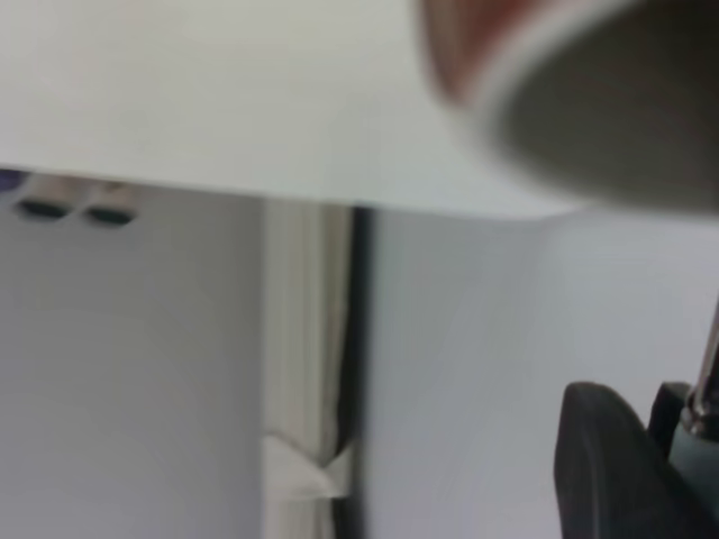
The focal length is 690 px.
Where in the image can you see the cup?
(471, 56)

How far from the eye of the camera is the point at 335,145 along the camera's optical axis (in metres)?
0.447

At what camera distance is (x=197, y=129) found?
1.384ft

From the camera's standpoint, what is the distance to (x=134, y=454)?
5.113ft

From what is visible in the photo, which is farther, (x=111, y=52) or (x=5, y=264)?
(x=5, y=264)

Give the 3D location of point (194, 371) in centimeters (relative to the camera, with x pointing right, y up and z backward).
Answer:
(-40.0, -21.7, -160.3)

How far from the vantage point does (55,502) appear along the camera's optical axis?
1513 millimetres

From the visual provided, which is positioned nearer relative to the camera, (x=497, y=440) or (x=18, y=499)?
(x=497, y=440)

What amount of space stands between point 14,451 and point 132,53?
1.432 meters

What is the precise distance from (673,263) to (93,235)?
1.371m

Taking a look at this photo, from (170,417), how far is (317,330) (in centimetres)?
52.1

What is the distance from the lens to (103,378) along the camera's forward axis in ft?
5.094

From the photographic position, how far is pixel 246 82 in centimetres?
35.0

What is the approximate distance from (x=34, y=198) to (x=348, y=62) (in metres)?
1.355

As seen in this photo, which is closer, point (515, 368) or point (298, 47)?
point (298, 47)

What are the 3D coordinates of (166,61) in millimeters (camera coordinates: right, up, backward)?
(-94, 102, -326)

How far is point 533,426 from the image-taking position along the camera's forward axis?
655 mm

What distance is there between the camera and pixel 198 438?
1.595m
